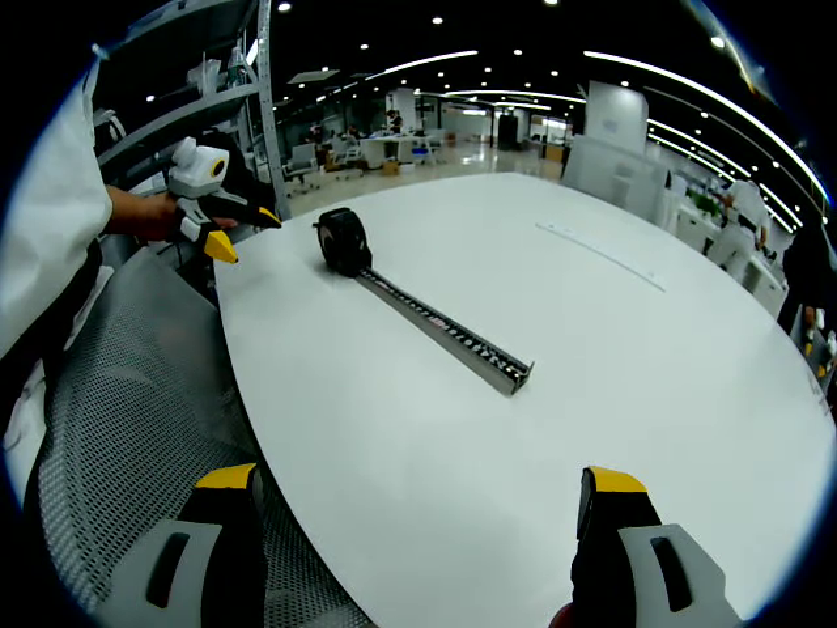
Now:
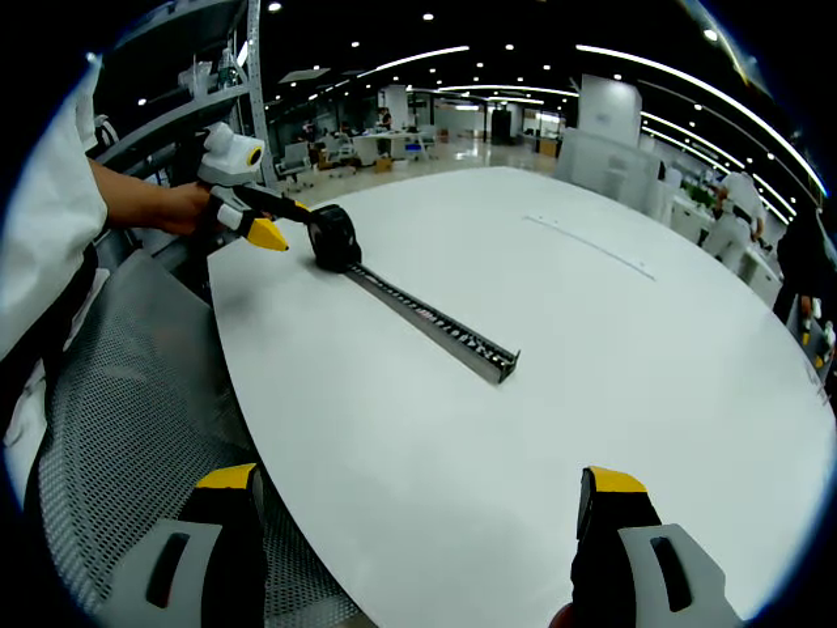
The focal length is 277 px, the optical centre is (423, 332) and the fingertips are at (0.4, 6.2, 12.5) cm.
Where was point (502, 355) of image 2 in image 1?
[515, 366]
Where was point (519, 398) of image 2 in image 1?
[531, 408]
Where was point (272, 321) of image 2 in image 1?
[279, 323]
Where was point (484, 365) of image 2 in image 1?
[497, 375]
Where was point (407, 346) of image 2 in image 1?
[417, 352]
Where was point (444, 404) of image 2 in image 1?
[456, 414]
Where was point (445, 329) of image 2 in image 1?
[458, 337]
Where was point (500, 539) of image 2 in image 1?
[500, 542]
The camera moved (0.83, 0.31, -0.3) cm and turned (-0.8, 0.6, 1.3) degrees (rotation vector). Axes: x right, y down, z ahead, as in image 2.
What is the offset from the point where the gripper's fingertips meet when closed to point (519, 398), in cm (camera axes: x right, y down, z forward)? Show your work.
Same point in image 1: (531, 408)
Lens distortion: too large to triangulate
Estimated depth ≈ 21.1 cm
Right of the camera ≈ 7.8 cm
Down from the camera ≈ 5.3 cm
From the fingertips = (right, down, depth) − fingertips = (7.8, 5.3, 21.1) − (0.4, 6.2, 12.5) = (7.4, -0.9, 8.6) cm
Is that point where the fingertips would close? no
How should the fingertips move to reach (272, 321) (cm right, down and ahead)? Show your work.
Same point in image 1: (279, 323)
Lens distortion: too large to triangulate
Estimated depth ≈ 28.0 cm
Right of the camera ≈ -17.0 cm
Down from the camera ≈ -1.3 cm
From the fingertips = (right, down, depth) − fingertips = (-17.0, -1.3, 28.0) − (0.4, 6.2, 12.5) = (-17.4, -7.5, 15.5) cm
Is that point where the fingertips would close? no
